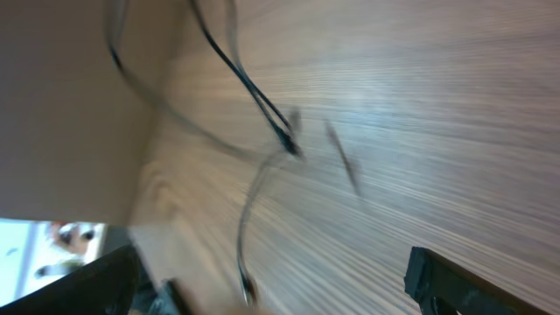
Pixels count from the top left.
The distance from the camera to the surface at [486, 46] is 0.20 m.
The distance from the camera to the surface at [156, 146] is 0.76 m.
The distance from the camera to the surface at [438, 56] is 0.22 m.
The distance from the camera to the surface at [238, 283] is 0.37 m.
The distance from the camera to the surface at [357, 97] is 0.28 m.
The distance from the camera to the surface at [500, 130] is 0.18 m.
The camera is separated from the surface at [161, 168] by 0.70 m.
A straight line from the surface at [238, 283] to the surface at [357, 97] would be 0.28 m long.
